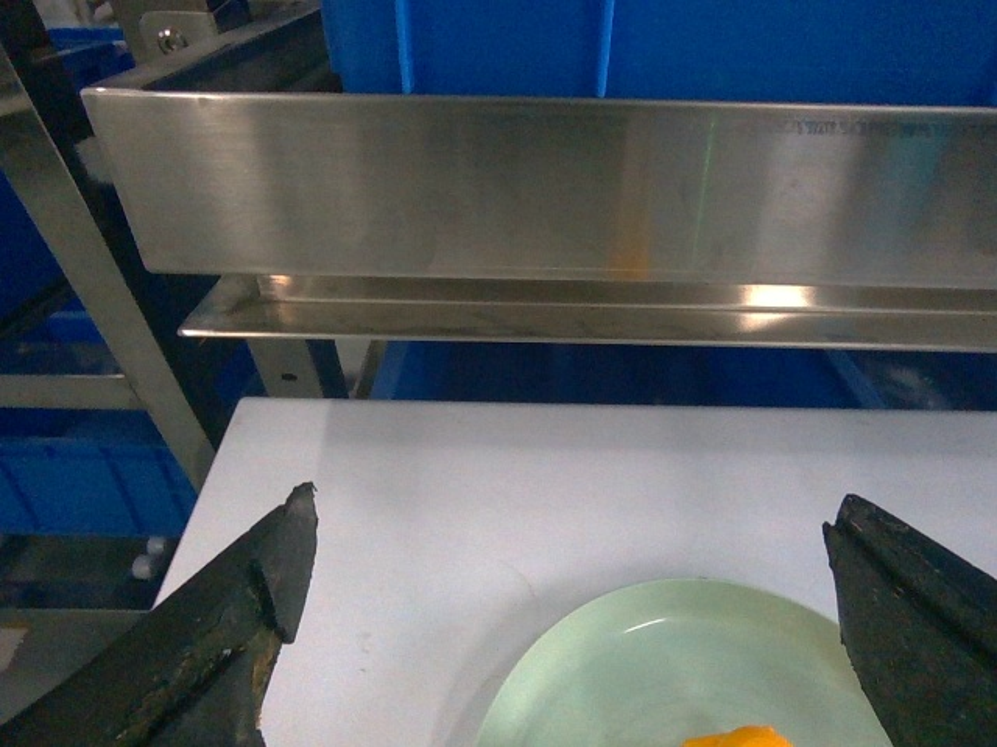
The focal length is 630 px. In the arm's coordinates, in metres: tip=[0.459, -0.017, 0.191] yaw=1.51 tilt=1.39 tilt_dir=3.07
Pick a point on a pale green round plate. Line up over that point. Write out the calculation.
Pale green round plate: pixel (623, 685)
Where the gripper would land: below the picture
Error right in the picture ≈ 0.036 m
Error up in the picture ≈ 0.048 m
Picture right, in the arm's axes = (cos(yaw), sin(yaw)) = (cos(1.51), sin(1.51)) = (0.061, 0.998)
Picture up, in the arm's axes = (-sin(yaw), cos(yaw)) = (-0.998, 0.061)
Move = error right · picture right + error up · picture up = 0.036 · (0.061, 0.998) + 0.048 · (-0.998, 0.061) = (-0.046, 0.039) m
Goal = tip + move = (0.459, -0.017) + (-0.046, 0.039) = (0.413, 0.022) m
Distance to move = √((-0.046)² + 0.039²) = 0.060 m
Lined up before moving (within 0.02 m)? 0.060 ≥ 0.02, so no
